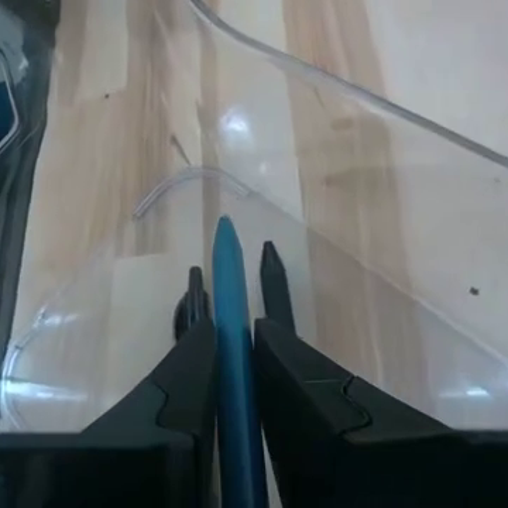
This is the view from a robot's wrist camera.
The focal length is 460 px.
Measured at the fingertips, my distance to the bluish pen seen at <229, 311> is 0.009 metres.
